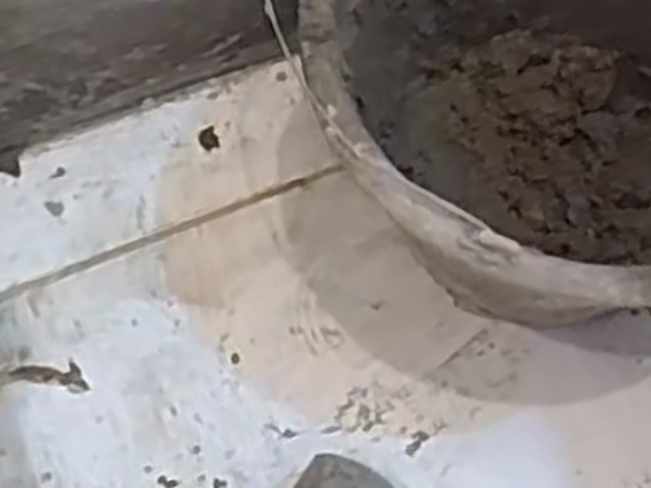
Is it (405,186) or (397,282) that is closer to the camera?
(405,186)

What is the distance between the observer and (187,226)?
2.271 feet

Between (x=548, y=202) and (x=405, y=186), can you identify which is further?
(x=548, y=202)

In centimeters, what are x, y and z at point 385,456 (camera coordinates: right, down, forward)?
(3.8, 12.7, 63.4)

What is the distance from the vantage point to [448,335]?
0.658 m

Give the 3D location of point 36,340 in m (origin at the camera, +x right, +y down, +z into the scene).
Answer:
(-0.178, 0.058, 0.676)

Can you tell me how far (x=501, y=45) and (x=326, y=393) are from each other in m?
0.262

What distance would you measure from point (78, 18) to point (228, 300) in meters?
0.198

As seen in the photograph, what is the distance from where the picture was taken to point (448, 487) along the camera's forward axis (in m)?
0.623

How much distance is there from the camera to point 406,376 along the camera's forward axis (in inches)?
25.69

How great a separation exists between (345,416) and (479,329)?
10.0 centimetres

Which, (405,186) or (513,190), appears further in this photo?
(513,190)

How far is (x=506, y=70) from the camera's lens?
2.277 ft

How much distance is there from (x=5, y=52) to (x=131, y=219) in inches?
5.52

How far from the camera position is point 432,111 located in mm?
689

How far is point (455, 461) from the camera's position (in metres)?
0.626

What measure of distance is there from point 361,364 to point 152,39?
0.811 feet

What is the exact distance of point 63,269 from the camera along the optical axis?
2.269ft

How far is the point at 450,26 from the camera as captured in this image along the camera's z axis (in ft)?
2.176

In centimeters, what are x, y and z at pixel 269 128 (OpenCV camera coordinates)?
(-3.7, -8.1, 71.9)

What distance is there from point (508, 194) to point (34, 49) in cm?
30.9
